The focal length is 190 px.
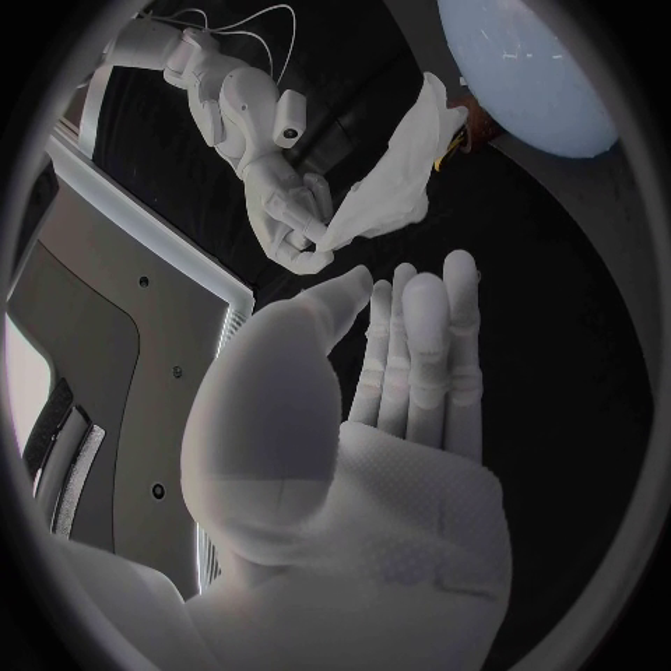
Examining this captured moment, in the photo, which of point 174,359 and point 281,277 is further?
point 281,277

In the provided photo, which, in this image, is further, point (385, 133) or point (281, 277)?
point (281, 277)

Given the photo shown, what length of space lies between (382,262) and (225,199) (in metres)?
1.059

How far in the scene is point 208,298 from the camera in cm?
119.3

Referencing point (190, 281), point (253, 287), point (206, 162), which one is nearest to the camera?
point (206, 162)

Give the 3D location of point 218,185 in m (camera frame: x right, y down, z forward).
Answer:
(-0.749, -0.770, 0.915)

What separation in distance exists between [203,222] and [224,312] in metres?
0.561

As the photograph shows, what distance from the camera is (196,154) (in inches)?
29.29

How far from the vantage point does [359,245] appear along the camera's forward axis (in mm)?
849

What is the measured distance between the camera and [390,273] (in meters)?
0.703

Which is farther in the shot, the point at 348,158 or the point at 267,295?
the point at 267,295

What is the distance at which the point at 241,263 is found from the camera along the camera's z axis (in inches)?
53.86

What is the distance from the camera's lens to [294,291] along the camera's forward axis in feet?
3.726

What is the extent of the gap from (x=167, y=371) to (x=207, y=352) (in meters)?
0.304

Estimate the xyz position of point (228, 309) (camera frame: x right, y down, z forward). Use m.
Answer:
(-0.840, -0.172, 1.320)

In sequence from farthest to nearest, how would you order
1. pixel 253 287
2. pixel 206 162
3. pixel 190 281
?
pixel 253 287 > pixel 190 281 > pixel 206 162

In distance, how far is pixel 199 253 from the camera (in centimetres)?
117.0

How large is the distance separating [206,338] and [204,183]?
32.87 inches

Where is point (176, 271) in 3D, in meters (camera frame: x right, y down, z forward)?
(-1.116, -0.365, 1.012)

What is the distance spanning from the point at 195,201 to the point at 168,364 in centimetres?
87.2

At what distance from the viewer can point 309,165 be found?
3.107 ft

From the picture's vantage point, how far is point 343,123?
2.601 feet

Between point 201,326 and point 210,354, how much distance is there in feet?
0.552
